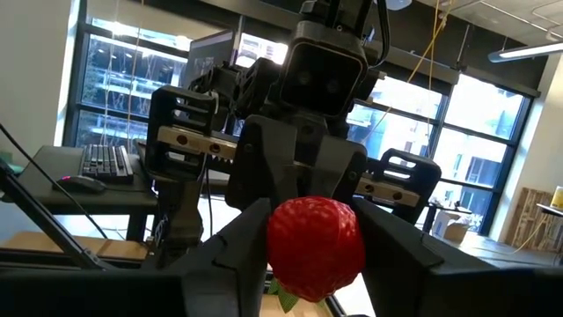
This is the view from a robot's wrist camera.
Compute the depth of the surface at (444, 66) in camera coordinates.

3.87 meters.

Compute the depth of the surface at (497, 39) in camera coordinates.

3.92 meters.

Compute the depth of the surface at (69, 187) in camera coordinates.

0.78 meters.

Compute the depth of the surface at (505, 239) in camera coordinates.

4.68 meters.

